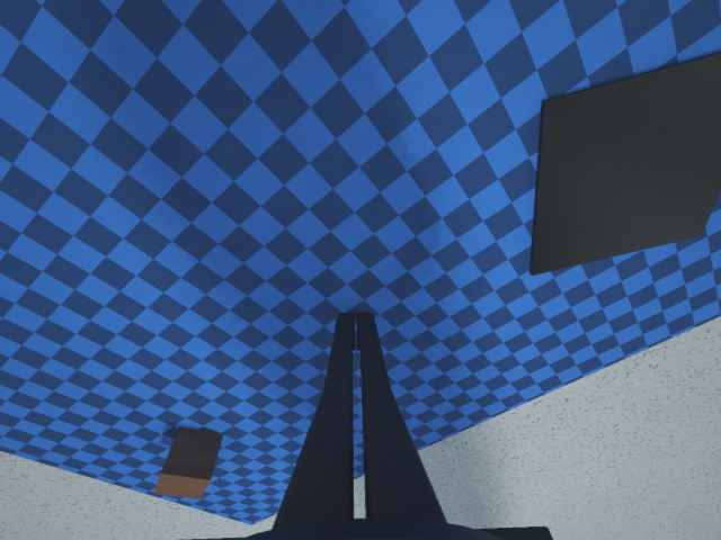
Prompt: which one closer to gripper, the cube at (189, 464) or the point at (605, 506)?
Response: cube at (189, 464)

Prompt: Does the TCP fall short of the point at (530, 403) after 2.2cm along its heading?
Response: no

Prompt: How far do I need to slide sideways to line up with the tile at (628, 164)? Give it in cm. Roughly is fine.
Response: 10 to the right

Prompt: Identify whether the point at (530, 403) is left or right of the gripper in the image.
Response: right

Prompt: Does the point at (563, 486) lie closer than 56cm to the tips of the claw?
Response: yes

Prompt: what is distance of the tile at (628, 164) to the camera
Give it in cm. Roughly is fine. Digits only.
Response: 12

